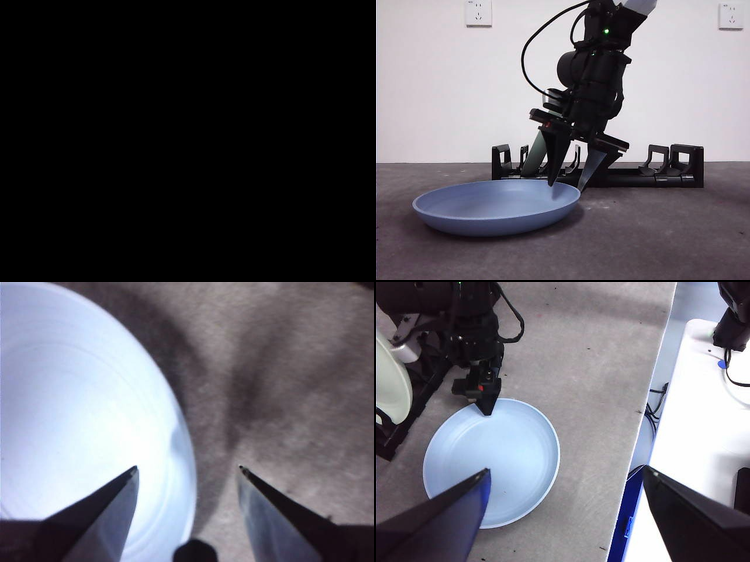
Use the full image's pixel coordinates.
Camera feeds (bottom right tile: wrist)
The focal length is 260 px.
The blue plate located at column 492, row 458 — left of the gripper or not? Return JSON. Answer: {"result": true}
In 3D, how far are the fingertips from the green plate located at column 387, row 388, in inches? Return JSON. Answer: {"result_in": 15.2}
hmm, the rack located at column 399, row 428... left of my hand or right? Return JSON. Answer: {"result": "left"}
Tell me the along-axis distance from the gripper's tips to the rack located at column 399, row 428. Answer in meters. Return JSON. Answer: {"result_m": 0.279}
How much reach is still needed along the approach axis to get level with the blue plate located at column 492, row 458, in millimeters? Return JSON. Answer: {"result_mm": 251}
